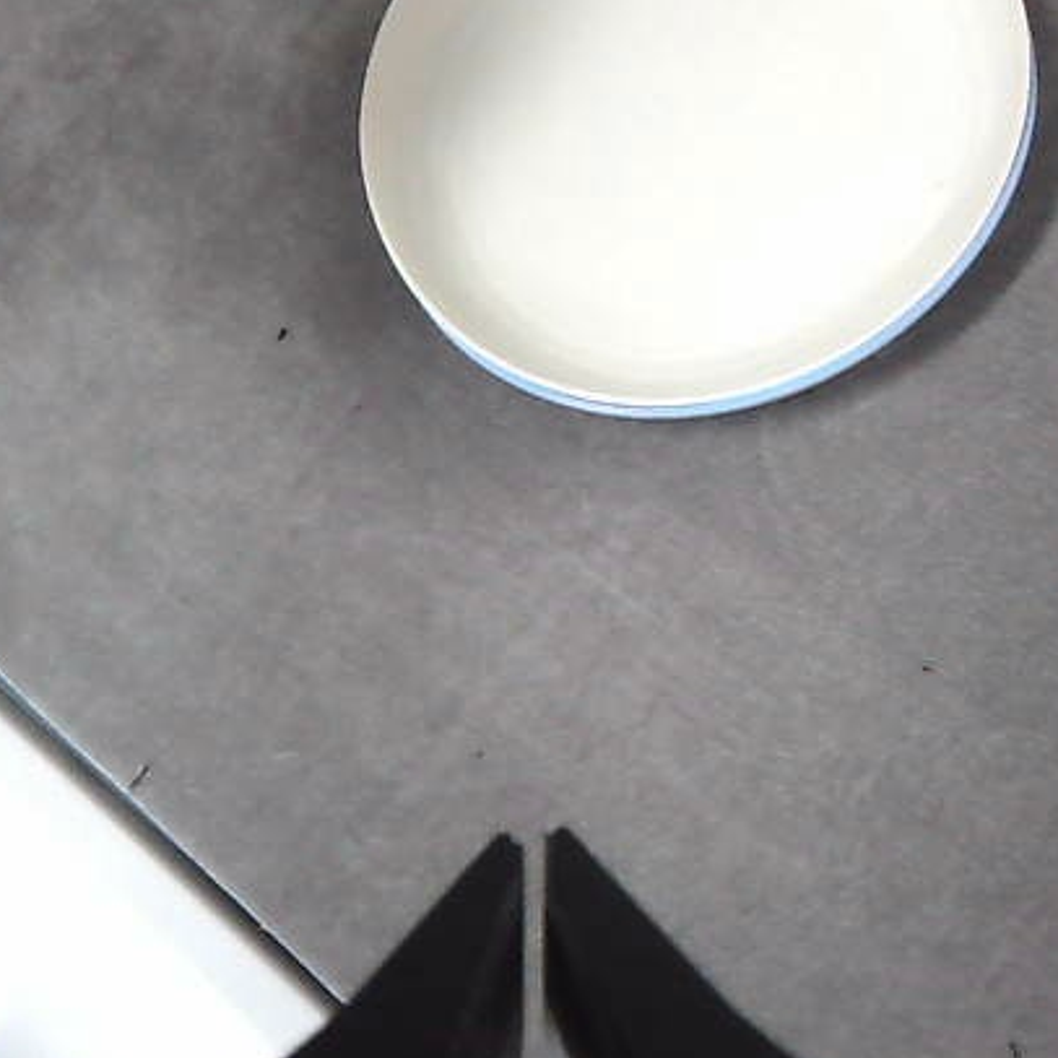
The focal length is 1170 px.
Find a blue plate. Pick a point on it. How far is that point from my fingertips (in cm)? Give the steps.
Where the fingertips would meet: at (537, 870), depth ≈ 12.3 cm
Blue plate: at (791, 383), depth ≈ 33.6 cm
Forward = object depth - fingertip depth = 33.6 - 12.3 = 21.3 cm
Right of the fingertips ≈ 7.5 cm
Down from the fingertips ≈ -8.9 cm
Total distance = √(forward² + right² + down²) = √(21.3² + 7.5² + (-8.9)²) = 24.3 cm
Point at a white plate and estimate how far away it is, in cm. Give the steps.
Position in the image: (692, 167)
Edges: (367, 194), (1012, 194)
Apparent span = 1012 - 367 = 645 px
True span ≈ 19.5 cm
Depth = focal length × true span / apparent span = 1170 × 19.5 / 645 = 35.4 cm
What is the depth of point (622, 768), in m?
0.337
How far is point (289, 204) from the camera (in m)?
0.422
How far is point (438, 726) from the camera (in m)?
0.355
